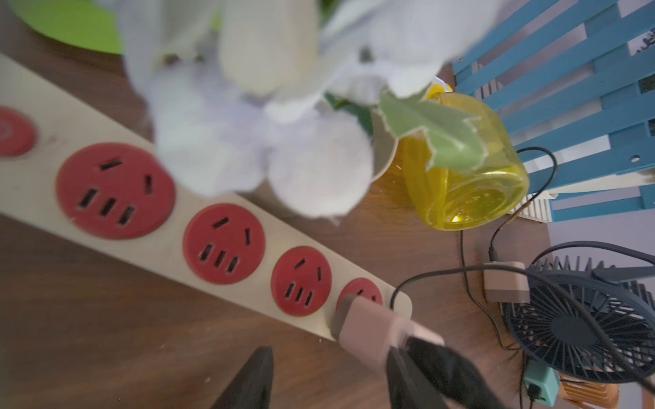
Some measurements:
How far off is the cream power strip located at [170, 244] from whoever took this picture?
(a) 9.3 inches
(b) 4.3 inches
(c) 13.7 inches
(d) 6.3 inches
b
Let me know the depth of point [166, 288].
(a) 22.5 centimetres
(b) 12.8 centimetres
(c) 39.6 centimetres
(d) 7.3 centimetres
b
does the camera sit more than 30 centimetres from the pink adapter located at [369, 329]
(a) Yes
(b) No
b
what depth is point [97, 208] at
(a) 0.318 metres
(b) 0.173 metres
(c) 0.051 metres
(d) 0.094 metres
d
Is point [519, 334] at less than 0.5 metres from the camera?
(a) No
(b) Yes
b
